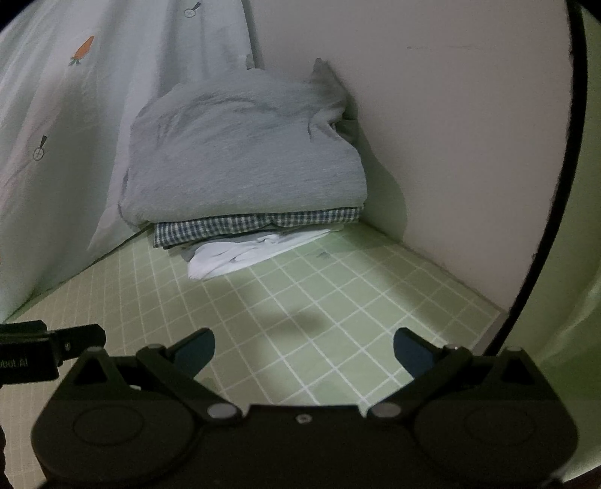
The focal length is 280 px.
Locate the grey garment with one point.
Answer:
(244, 165)

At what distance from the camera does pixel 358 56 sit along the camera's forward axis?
11.24 inches

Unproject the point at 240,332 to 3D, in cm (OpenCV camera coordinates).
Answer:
(-8.2, 8.7, 33.5)

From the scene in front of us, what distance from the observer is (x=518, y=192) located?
0.225m

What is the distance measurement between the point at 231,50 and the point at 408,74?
0.326 metres

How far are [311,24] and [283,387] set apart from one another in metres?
0.473

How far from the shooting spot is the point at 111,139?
14.41 inches

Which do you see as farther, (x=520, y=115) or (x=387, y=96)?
(x=387, y=96)

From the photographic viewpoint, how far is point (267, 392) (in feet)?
0.881

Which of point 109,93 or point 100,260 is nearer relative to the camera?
point 109,93

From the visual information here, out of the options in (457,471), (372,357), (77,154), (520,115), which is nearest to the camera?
(457,471)

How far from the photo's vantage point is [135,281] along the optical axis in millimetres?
448

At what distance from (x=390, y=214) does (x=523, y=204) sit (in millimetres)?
206

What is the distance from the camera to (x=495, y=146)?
22.3 cm

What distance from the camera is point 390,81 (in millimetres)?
278

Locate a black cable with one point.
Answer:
(567, 178)

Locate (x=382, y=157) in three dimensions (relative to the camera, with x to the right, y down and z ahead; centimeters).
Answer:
(10.4, -14.3, 35.4)

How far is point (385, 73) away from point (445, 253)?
25.0 cm

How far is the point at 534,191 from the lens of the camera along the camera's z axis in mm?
208
